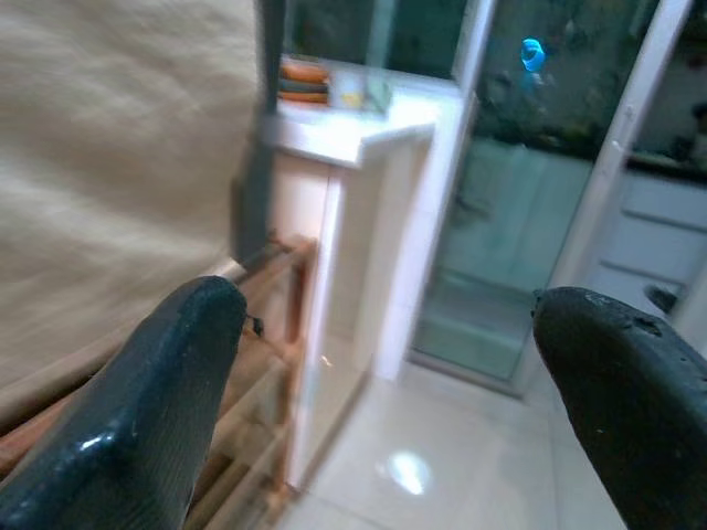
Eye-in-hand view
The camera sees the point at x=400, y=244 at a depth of 1110 millimeters.
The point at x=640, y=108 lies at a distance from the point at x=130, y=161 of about 1107 millimeters.
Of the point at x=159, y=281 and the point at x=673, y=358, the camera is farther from the point at x=159, y=281.
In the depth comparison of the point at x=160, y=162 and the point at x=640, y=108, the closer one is the point at x=160, y=162.
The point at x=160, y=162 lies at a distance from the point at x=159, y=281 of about 100 millimeters.
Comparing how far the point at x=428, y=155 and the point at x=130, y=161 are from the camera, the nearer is the point at x=130, y=161.
